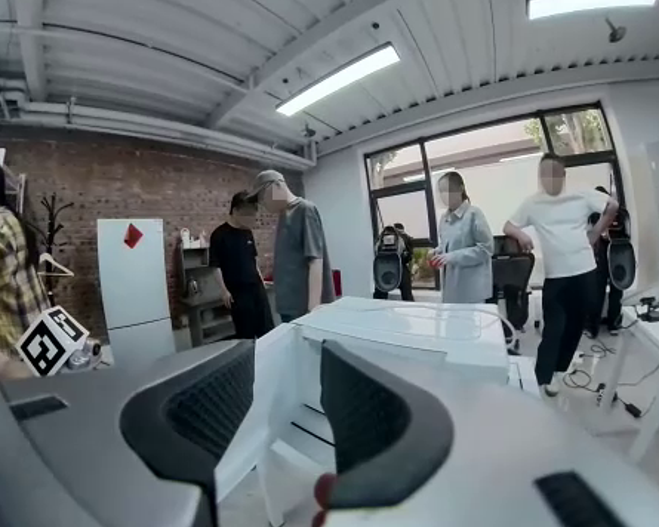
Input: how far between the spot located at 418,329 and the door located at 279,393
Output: Approximately 0.36 meters.
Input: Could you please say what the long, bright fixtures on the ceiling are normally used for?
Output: Lighting the room
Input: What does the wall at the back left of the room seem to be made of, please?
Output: Brick
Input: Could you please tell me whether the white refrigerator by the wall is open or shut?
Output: The refrigerator is shut.
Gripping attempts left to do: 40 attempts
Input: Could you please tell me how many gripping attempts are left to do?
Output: 40 attempts
